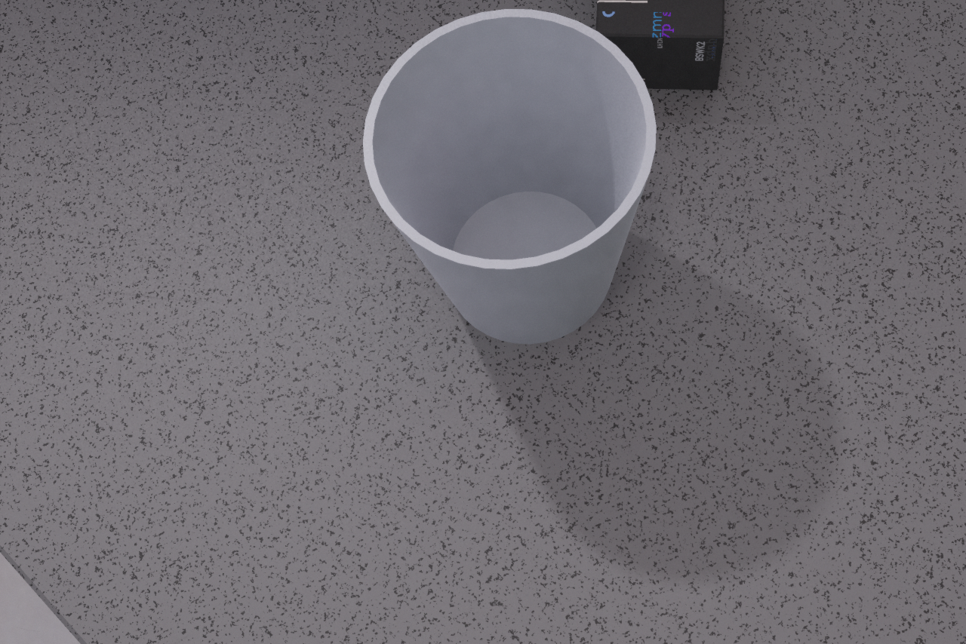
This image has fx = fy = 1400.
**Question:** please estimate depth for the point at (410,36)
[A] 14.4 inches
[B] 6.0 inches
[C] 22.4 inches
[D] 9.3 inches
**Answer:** C

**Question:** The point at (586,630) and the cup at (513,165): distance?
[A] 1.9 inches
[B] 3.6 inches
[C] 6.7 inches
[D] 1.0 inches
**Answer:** C

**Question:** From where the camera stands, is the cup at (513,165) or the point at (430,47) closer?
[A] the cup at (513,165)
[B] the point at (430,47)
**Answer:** B

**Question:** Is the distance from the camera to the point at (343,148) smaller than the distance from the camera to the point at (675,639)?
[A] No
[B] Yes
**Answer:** A

